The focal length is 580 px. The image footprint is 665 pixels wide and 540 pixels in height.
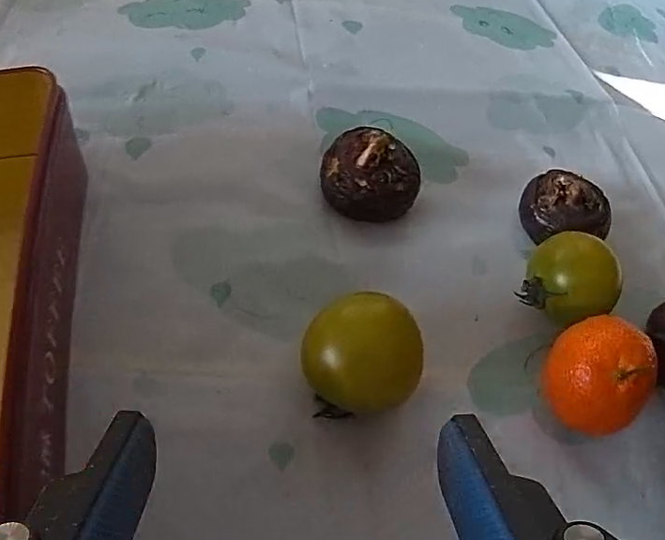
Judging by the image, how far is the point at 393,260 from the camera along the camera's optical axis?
216 millimetres

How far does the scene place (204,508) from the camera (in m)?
0.159

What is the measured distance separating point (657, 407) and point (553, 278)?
7.1cm

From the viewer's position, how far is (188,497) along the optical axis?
0.524 feet

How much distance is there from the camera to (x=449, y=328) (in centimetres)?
20.3

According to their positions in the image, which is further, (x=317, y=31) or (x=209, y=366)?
(x=317, y=31)

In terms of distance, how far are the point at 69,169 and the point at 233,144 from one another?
7.3 cm

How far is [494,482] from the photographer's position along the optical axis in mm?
91

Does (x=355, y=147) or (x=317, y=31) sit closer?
(x=355, y=147)

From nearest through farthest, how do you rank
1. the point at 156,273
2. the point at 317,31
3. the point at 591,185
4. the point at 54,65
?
the point at 156,273, the point at 591,185, the point at 54,65, the point at 317,31

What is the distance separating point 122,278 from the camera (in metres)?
0.197

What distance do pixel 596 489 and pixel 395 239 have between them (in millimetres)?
120

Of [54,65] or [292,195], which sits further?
[54,65]

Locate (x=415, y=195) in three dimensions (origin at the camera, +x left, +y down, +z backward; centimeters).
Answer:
(-3.2, -2.8, -21.8)

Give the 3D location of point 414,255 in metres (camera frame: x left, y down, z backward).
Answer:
(-0.031, -0.006, -0.218)

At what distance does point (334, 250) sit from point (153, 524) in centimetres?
11.5

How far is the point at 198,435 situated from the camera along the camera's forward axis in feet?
0.560

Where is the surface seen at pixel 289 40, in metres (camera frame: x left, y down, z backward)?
(0.021, -0.118, -0.281)

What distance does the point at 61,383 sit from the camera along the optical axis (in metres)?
0.165

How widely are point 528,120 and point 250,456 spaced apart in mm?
208

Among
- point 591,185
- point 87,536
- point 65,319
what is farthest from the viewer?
point 591,185

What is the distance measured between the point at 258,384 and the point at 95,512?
10.5cm

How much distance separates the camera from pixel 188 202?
21.8 cm
